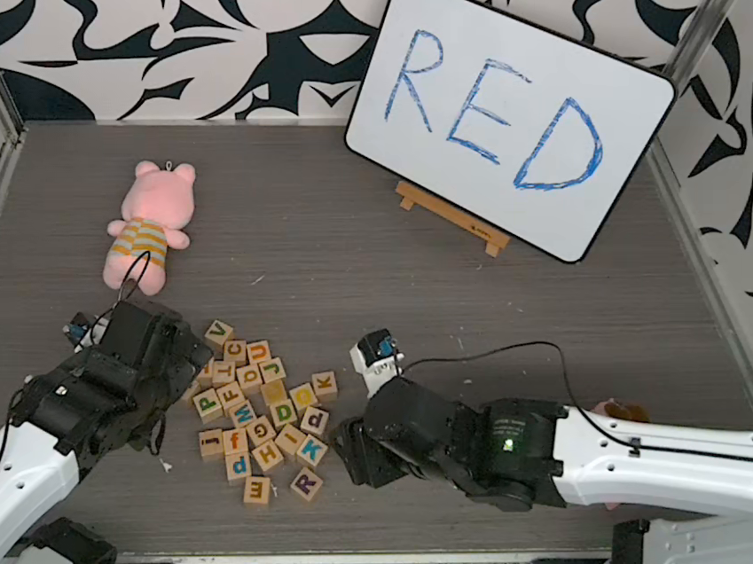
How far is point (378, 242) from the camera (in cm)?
106.7
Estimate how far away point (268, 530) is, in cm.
80.8
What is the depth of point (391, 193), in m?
1.09
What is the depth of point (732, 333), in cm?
102.4
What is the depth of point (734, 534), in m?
0.57
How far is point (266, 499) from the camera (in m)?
0.80
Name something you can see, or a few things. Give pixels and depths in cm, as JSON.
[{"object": "wooden block brown E", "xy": [256, 489], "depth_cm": 80.9}, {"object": "wooden block purple R", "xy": [306, 483], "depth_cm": 81.1}, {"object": "whiteboard with RED text", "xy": [538, 134], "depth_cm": 95.8}, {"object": "wooden block green P", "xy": [207, 404], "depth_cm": 87.4}, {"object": "wooden block green V", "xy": [218, 332], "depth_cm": 93.7}, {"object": "small wooden easel", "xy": [496, 238], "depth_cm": 101.9}]
